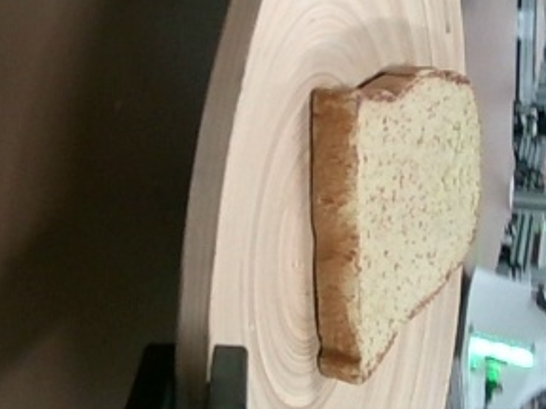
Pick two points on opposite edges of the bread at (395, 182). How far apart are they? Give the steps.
Real span ≈ 9.9 cm
Endpoints: (395, 69), (395, 339)
Span in the image = 339 - 69 = 270 px
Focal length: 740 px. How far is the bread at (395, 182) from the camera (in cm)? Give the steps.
Depth = focal length · real span / span in the image = 740 · 9.9 / 270 = 27.1 cm
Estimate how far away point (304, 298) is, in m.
0.237
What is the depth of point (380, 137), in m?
0.243
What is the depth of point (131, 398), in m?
0.137
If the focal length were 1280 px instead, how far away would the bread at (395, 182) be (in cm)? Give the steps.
Depth = focal length · real span / span in the image = 1280 · 9.9 / 270 = 46.9 cm
